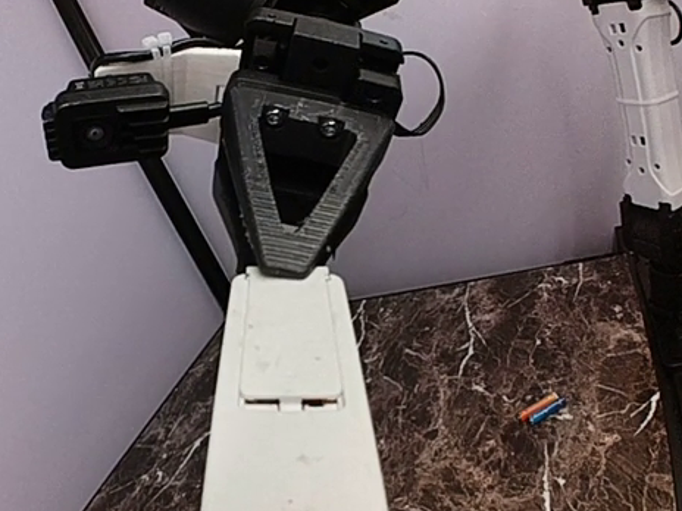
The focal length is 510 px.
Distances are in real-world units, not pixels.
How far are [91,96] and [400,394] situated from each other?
49.1cm

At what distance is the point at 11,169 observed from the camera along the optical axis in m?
0.63

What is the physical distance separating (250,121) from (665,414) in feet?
1.47

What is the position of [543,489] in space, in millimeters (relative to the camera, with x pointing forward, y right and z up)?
(388, 183, -201)

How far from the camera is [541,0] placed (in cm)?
57.5

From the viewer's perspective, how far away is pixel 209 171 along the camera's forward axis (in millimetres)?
886

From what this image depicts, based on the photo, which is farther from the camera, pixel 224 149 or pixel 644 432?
pixel 644 432

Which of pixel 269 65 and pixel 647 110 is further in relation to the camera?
pixel 647 110

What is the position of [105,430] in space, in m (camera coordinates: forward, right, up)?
(0.685, -0.362, -0.270)

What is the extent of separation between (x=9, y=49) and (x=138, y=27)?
226 mm

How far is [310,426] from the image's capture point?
0.10m

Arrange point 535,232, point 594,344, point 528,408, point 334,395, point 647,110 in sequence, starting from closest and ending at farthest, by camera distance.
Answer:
point 334,395 < point 647,110 < point 528,408 < point 594,344 < point 535,232

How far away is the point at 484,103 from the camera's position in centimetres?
67.7

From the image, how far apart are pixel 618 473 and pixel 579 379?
0.13 meters

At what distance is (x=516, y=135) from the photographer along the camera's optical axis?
0.69 metres

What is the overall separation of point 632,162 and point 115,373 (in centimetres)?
76.1

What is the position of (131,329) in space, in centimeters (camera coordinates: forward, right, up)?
(78.3, -34.8, -12.1)

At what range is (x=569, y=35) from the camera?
587mm

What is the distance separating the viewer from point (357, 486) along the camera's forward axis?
0.09m

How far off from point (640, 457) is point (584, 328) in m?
0.20

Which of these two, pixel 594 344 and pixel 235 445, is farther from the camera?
pixel 594 344

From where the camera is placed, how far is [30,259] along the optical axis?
63.8 cm

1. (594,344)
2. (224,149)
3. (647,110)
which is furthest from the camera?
(594,344)
